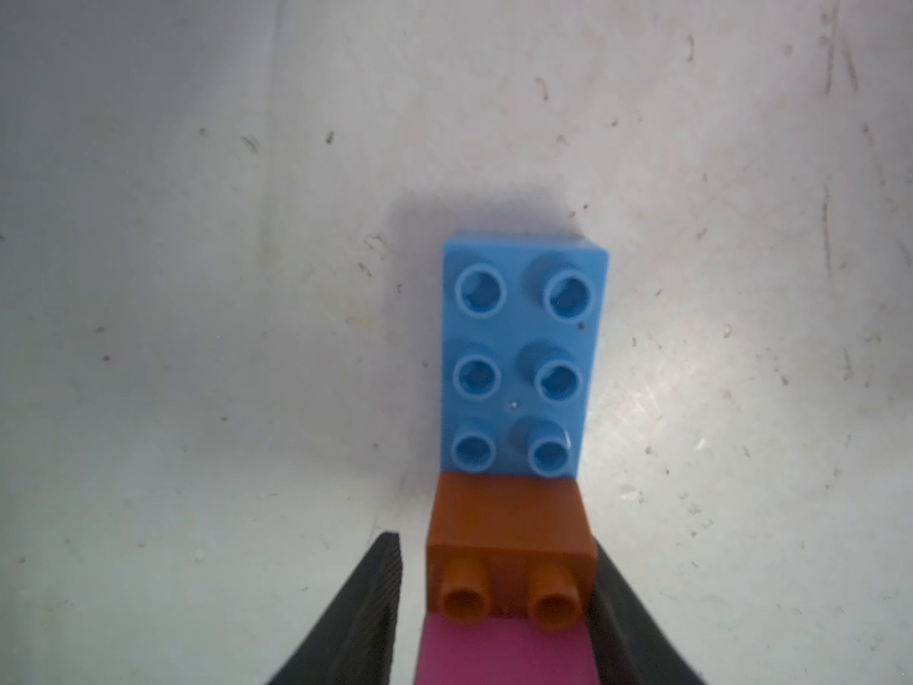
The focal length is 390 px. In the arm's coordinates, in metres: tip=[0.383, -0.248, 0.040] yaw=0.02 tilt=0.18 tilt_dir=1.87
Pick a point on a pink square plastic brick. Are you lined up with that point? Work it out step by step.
Pink square plastic brick: pixel (503, 652)
Going straight down, the gripper lands at: (491, 555)
Error right in the image: about 0.003 m
Error up in the image: about 0.005 m (as if seen from straight overhead; perspective puts the point's pixel below the landing spot)
Image right, in the arm's axes = (cos(yaw), sin(yaw)) = (cos(0.02), sin(0.02)) = (1.000, 0.020)
Image up, in the arm's axes = (-sin(yaw), cos(yaw)) = (-0.020, 1.000)
Move = error right * image right + error up * image up = 0.003 * (1.000, 0.020) + 0.005 * (-0.020, 1.000) = (0.003, 0.005) m
Goal = tip + move = (0.383, -0.248) + (0.003, 0.005) = (0.386, -0.243) m
Length of the move = sqrt(0.003^2 + 0.005^2) = 0.006 m
Lined up (within 0.02 m)? 0.006 < 0.02, so yes
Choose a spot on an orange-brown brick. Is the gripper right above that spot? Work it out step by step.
Orange-brown brick: pixel (508, 520)
Going straight down, the gripper lands at: (491, 555)
Error right in the image: about 0.004 m
Error up in the image: about 0.022 m
Image right, in the arm's axes = (cos(yaw), sin(yaw)) = (cos(0.02), sin(0.02)) = (1.000, 0.020)
Image up, in the arm's axes = (-sin(yaw), cos(yaw)) = (-0.020, 1.000)
Move = error right * image right + error up * image up = 0.004 * (1.000, 0.020) + 0.022 * (-0.020, 1.000) = (0.004, 0.022) m
Goal = tip + move = (0.383, -0.248) + (0.004, 0.022) = (0.387, -0.226) m
Length of the move = sqrt(0.004^2 + 0.022^2) = 0.022 m
Lined up (within 0.02 m)? 0.022 >= 0.02, so no
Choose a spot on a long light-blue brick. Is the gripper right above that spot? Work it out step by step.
Long light-blue brick: pixel (520, 355)
Going straight down, the gripper lands at: (491, 555)
Error right in the image: about 0.006 m
Error up in the image: about 0.050 m
Image right, in the arm's axes = (cos(yaw), sin(yaw)) = (cos(0.02), sin(0.02)) = (1.000, 0.020)
Image up, in the arm's axes = (-sin(yaw), cos(yaw)) = (-0.020, 1.000)
Move = error right * image right + error up * image up = 0.006 * (1.000, 0.020) + 0.050 * (-0.020, 1.000) = (0.005, 0.050) m
Goal = tip + move = (0.383, -0.248) + (0.005, 0.050) = (0.388, -0.198) m
Length of the move = sqrt(0.005^2 + 0.050^2) = 0.050 m
Lined up (within 0.02 m)? 0.050 >= 0.02, so no
